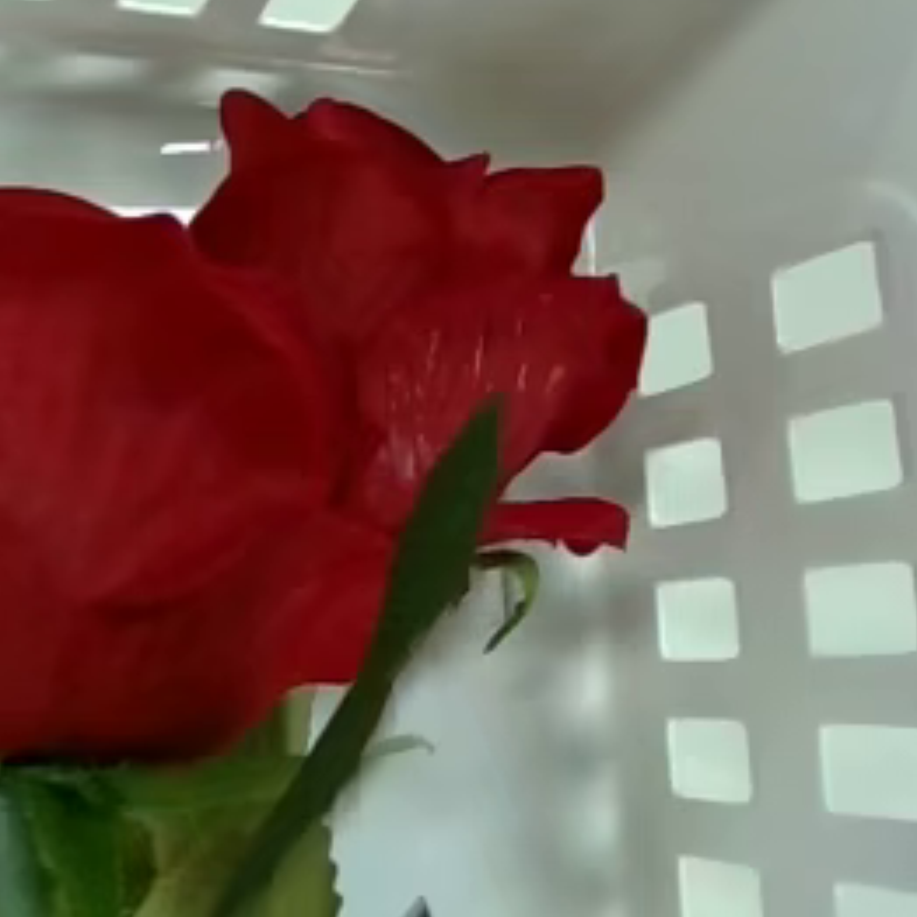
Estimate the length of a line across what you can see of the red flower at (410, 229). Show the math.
Physical size ~ 5.8 cm
Edges: (339, 104), (539, 453)
Apparent size = sqrt((539 - 339)**2 + (453 - 104)**2) = 402 px
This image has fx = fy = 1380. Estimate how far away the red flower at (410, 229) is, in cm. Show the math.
Depth = focal length * physical size / apparent size = 1380 * 5.8 / 402 = 19.9 cm
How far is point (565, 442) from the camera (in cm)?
21.0
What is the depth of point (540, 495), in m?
0.257
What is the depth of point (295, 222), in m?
0.189
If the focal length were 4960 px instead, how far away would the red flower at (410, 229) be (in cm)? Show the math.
Depth = focal length * physical size / apparent size = 4960 * 5.8 / 402 = 71.6 cm
